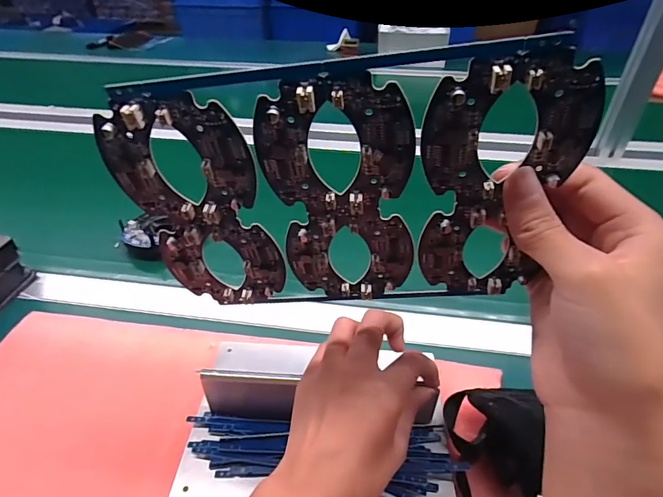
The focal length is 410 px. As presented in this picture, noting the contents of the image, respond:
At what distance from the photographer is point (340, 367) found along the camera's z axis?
25.2 cm

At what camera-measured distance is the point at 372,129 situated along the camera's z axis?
0.167 m

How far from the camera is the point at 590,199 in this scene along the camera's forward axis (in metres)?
0.179

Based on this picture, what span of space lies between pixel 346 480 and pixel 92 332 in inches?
12.22

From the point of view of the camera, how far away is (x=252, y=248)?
22.0cm

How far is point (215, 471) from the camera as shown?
30.0cm

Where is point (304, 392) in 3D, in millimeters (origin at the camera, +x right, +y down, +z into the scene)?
(-17, 93, 262)

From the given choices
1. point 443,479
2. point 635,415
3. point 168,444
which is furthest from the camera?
point 168,444

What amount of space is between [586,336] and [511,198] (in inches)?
2.39

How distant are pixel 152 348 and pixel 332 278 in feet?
0.827

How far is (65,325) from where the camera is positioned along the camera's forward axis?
1.357 ft

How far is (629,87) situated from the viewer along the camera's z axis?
0.693 m

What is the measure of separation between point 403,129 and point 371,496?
193 mm

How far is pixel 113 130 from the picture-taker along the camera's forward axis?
0.169m

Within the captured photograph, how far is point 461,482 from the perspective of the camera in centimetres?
29.4

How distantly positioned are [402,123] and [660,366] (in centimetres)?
12.6

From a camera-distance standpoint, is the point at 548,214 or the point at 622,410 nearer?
the point at 622,410

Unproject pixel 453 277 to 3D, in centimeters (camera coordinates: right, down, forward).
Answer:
(6.9, 1.6, 23.0)

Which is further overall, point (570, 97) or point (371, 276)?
point (371, 276)

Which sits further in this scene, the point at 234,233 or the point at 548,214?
the point at 234,233

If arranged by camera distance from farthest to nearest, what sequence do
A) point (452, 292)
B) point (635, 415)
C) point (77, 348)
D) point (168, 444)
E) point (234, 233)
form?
1. point (77, 348)
2. point (168, 444)
3. point (452, 292)
4. point (234, 233)
5. point (635, 415)

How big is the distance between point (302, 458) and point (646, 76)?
31.71 inches

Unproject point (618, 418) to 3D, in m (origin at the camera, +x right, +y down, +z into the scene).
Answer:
(0.102, 0.060, 0.145)
